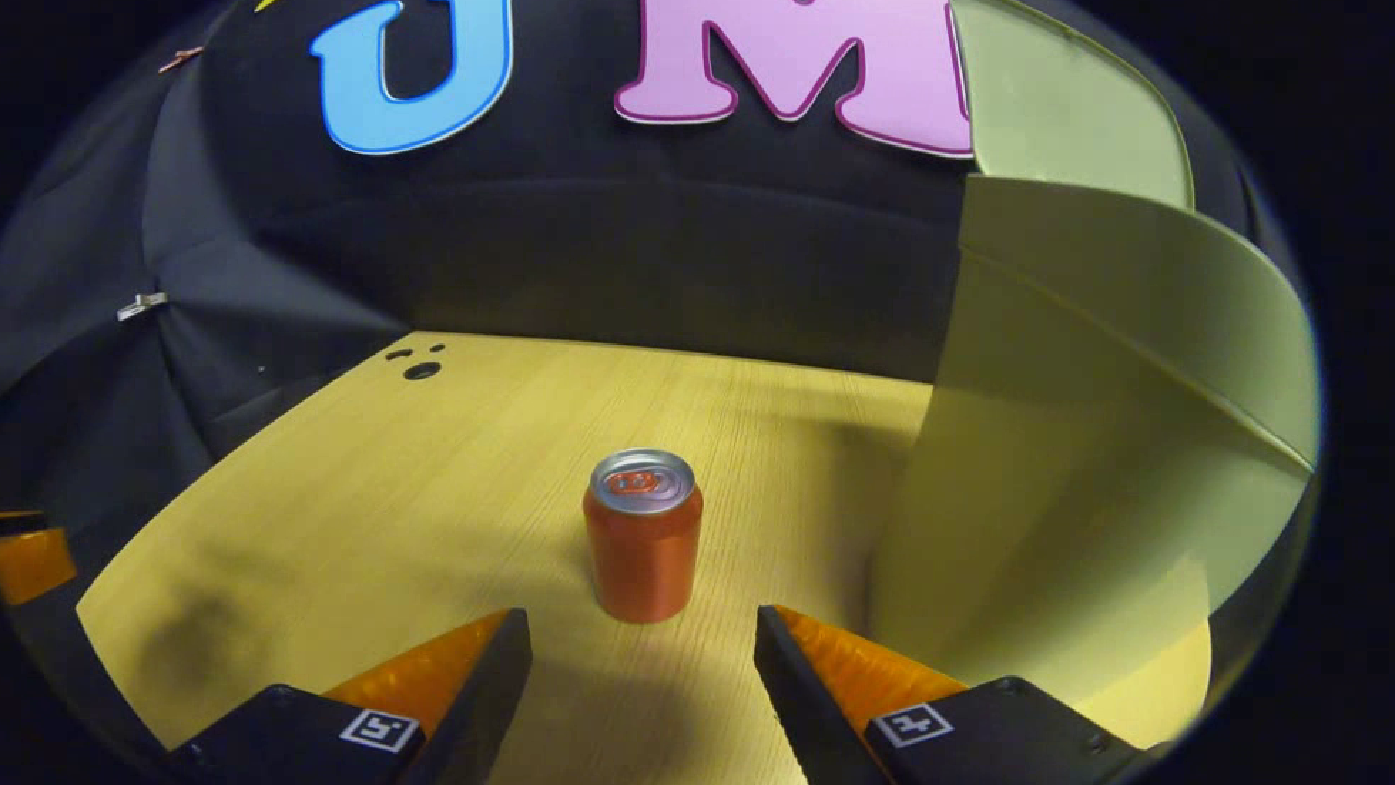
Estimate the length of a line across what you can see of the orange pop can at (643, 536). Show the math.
True size ≈ 5.5 cm
Endpoints: (589, 536), (697, 536)
Apparent size = 697 - 589 = 108 px
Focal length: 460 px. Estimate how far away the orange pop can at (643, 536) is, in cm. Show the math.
Distance = focal length × true size / apparent size = 460 × 5.5 / 108 = 23.4 cm
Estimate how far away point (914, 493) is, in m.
0.232
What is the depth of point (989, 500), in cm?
13.5
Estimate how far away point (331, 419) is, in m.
0.512
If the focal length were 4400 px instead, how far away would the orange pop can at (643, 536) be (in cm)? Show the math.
Distance = focal length × true size / apparent size = 4400 × 5.5 / 108 = 224.1 cm
